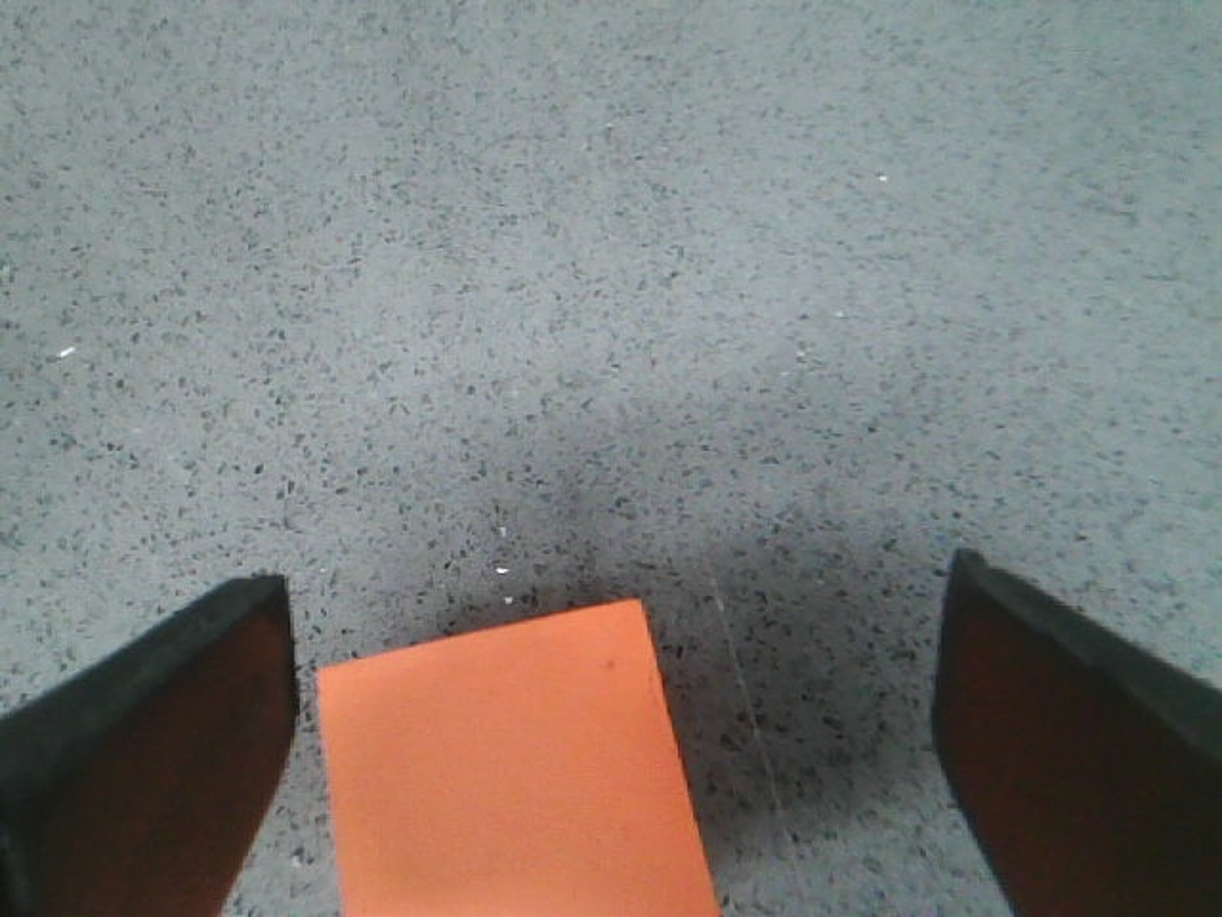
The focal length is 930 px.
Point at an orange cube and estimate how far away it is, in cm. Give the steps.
Position in the image: (512, 767)
Edge pixels: (334, 827), (680, 755)
Apparent size = sqrt((680 - 334)^2 + (827 - 755)^2) = 353 px
Actual size: about 6.0 cm
Distance = focal length * actual size / apparent size = 930 * 6.0 / 353 = 15.8 cm
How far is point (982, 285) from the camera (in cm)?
28.3
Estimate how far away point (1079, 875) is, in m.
0.078
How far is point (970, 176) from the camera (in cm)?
30.0
